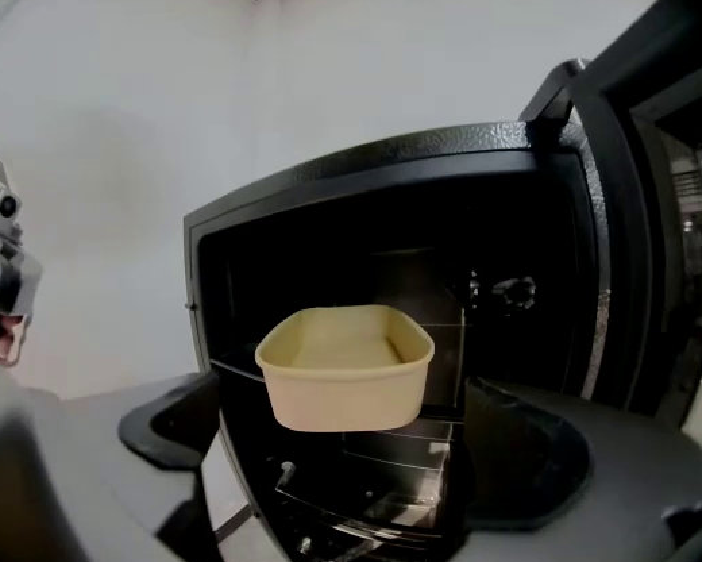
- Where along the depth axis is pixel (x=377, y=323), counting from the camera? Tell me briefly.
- Close to 247 millimetres.
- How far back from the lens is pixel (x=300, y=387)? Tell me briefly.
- Roughly 96 millimetres.
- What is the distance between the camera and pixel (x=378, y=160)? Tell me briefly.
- It's roughly 118 millimetres from the lens.
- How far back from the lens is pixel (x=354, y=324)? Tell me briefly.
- 248 millimetres from the camera.
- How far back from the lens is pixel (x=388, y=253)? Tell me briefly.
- Its depth is about 414 millimetres.
